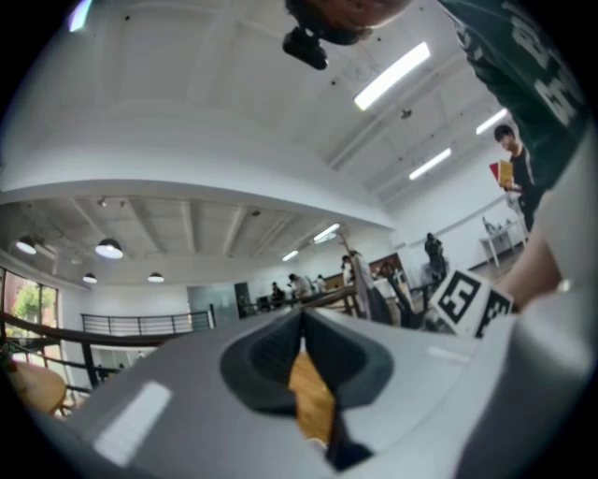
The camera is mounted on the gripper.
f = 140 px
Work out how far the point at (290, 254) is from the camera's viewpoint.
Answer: Approximately 628.7 centimeters
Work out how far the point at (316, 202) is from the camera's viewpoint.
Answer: Approximately 191.5 centimeters
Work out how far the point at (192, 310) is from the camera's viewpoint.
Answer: Approximately 435.9 centimeters
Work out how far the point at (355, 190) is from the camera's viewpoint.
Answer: Approximately 315.2 centimeters
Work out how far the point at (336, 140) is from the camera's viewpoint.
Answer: Approximately 246.2 centimeters
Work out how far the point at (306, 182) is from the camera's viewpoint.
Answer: Approximately 197.4 centimeters
